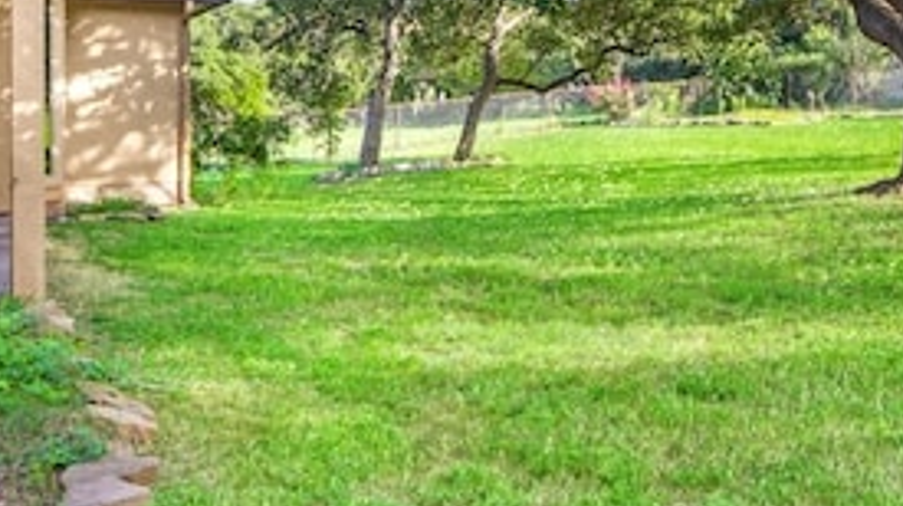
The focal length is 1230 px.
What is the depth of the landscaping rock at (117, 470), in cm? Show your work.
Edges: (61, 472), (160, 467)
Real span ≈ 31.6 cm
Span in pixels = √((160 − 61)² + (472 − 467)²) = 99 px
Distance from the camera = focal length × real span ÷ span in pixels = 1230 × 31.6 ÷ 99 = 392.6 cm
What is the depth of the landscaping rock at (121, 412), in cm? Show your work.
Edges: (84, 397), (157, 431)
Real span ≈ 29.9 cm
Span in pixels = √((157 − 84)² + (431 − 397)²) = 81 px
Distance from the camera = focal length × real span ÷ span in pixels = 1230 × 29.9 ÷ 81 = 454.0 cm
